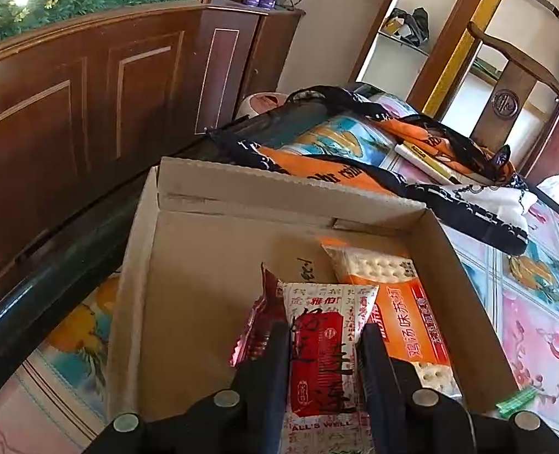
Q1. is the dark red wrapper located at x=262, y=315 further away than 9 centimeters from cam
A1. yep

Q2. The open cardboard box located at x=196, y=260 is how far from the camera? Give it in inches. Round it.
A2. around 8 inches

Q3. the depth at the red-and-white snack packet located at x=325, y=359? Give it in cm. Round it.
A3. around 10 centimeters

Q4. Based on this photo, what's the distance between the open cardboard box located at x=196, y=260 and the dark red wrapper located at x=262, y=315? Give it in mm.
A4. around 68 millimeters

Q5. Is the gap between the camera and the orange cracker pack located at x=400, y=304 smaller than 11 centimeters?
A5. nope

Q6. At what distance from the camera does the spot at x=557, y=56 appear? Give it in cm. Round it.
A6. around 96 centimeters

